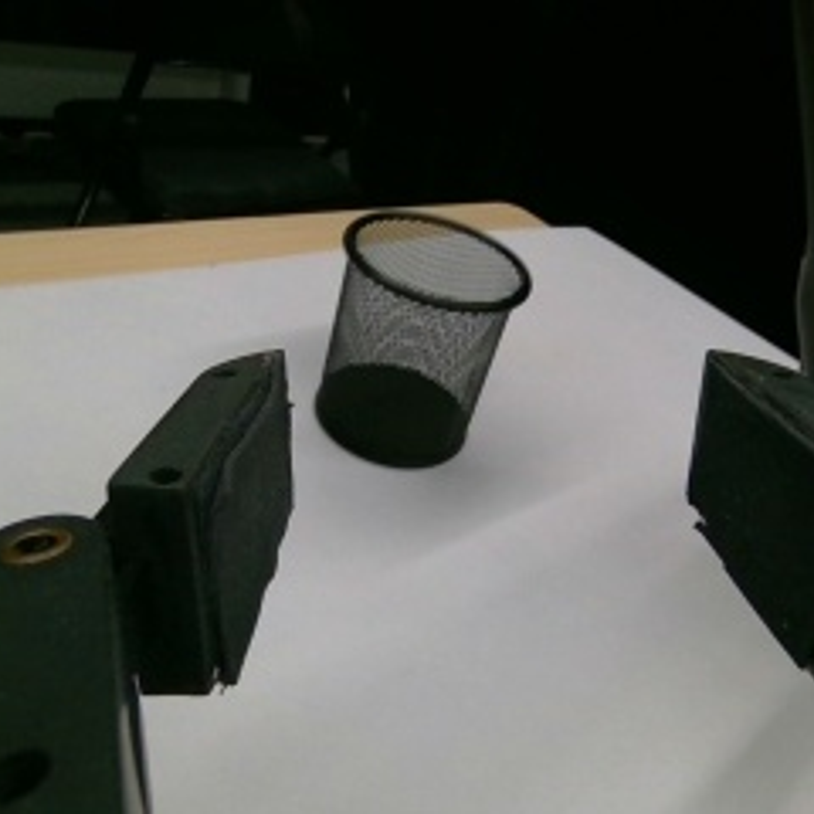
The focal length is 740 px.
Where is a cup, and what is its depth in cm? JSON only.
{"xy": [425, 391], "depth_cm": 34.4}
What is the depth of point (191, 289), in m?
0.446
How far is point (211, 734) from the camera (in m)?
0.241
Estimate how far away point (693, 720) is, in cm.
29.6
